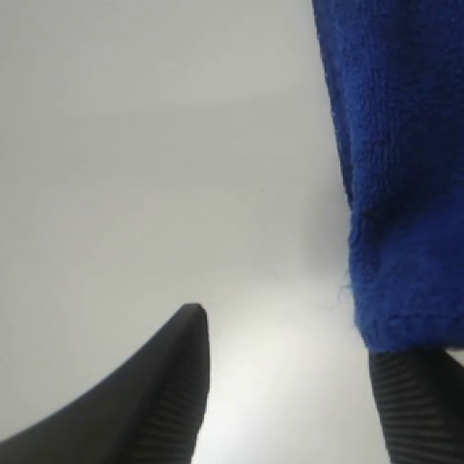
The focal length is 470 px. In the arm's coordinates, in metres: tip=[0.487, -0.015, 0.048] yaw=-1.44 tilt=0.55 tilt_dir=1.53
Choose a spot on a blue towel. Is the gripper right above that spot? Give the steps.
Blue towel: at (415, 76)
Going straight down, the gripper lands at: (356, 276)
Gap right in the image: about 0.016 m
Gap up in the image: about 0.062 m
Image right, in the arm's axes = (cos(yaw), sin(yaw)) = (cos(-1.44), sin(-1.44)) = (0.130, -0.991)
Image up, in the arm's axes = (-sin(yaw), cos(yaw)) = (0.991, 0.130)
Move = gap right * image right + gap up * image up = 0.016 * (0.130, -0.991) + 0.062 * (0.991, 0.130) = (0.064, -0.008) m
Goal = tip + move = (0.487, -0.015) + (0.064, -0.008) = (0.551, -0.023) m
Distance to move = sqrt(0.064^2 + (-0.008)^2) = 0.064 m
Lined up (within 0.02 m)? 0.064 >= 0.02, so no
